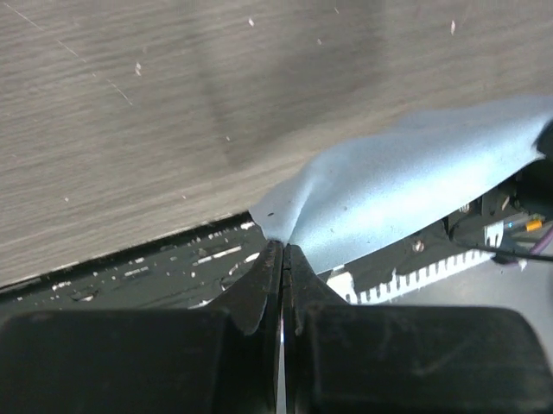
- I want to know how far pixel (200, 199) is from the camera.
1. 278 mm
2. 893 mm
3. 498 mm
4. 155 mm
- 1. 278 mm
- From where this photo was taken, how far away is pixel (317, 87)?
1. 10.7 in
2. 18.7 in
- 1. 10.7 in
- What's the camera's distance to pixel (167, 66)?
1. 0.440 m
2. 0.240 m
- 2. 0.240 m
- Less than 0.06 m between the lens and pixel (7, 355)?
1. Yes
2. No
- 1. Yes
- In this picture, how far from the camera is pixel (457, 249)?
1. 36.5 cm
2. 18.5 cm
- 1. 36.5 cm
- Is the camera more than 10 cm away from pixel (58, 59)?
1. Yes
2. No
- 1. Yes
